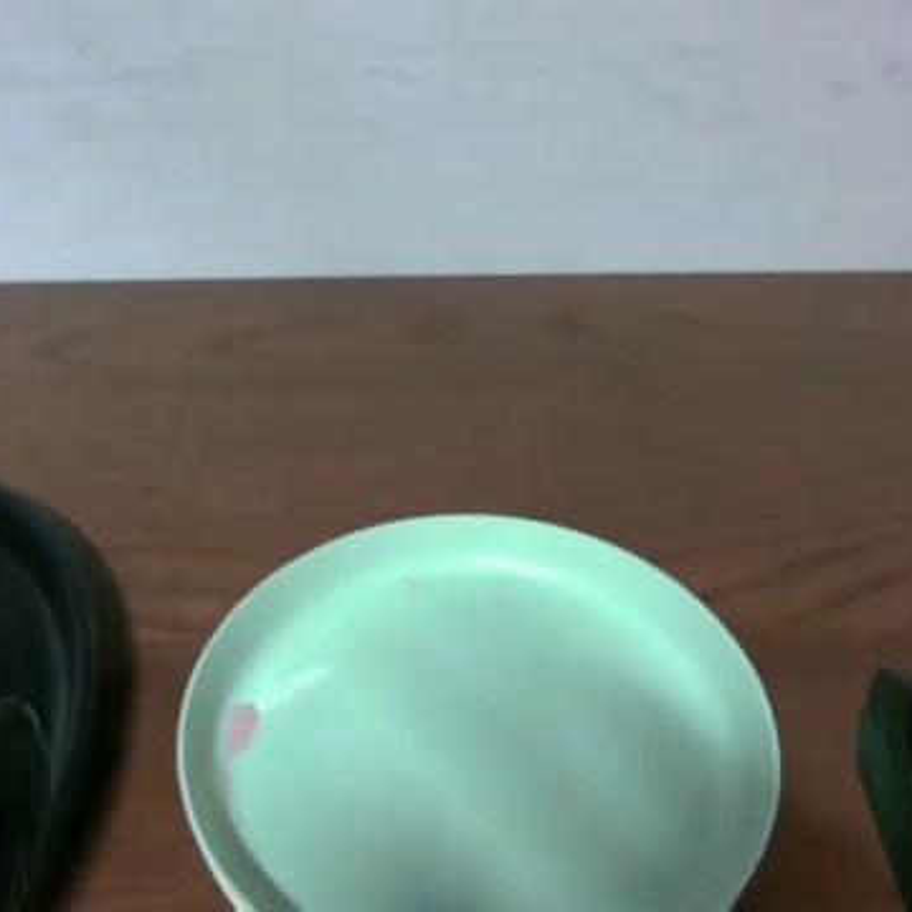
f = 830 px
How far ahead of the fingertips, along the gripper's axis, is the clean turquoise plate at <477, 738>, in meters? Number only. 0.14
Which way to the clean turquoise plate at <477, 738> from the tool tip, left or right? right
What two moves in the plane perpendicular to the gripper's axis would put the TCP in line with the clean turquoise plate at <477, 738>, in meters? right by 0.02, then down by 0.14
